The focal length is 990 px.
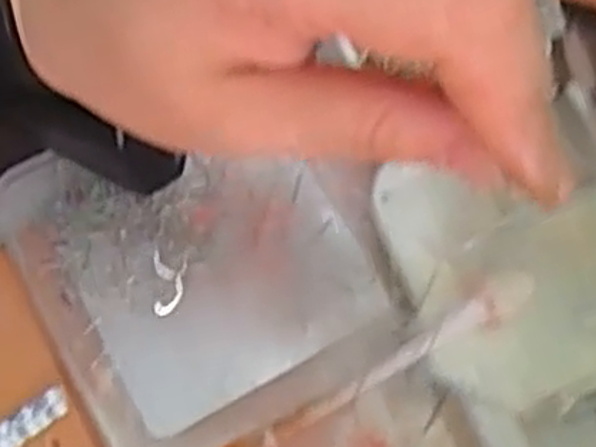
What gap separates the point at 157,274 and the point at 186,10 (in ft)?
0.459

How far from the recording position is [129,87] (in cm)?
20.7

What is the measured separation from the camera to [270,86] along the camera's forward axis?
20.2 cm

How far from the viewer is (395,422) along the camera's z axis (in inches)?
12.08

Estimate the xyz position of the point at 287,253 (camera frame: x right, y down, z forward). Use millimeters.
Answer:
(-4, 9, 318)

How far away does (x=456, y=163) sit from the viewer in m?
0.197

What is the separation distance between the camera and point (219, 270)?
31.4 centimetres

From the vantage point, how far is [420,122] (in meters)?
0.195

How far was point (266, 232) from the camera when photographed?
1.042 ft

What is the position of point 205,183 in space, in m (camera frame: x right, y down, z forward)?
(-0.031, -0.013, 0.320)

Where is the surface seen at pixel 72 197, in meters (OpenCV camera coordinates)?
(-0.074, -0.009, 0.317)

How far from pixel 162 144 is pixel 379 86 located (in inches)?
2.22

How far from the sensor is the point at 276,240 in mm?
319

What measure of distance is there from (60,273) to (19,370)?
3.2cm

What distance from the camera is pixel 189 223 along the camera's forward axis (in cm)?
31.6

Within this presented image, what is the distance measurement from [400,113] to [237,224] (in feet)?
0.428

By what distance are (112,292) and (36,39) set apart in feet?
0.370
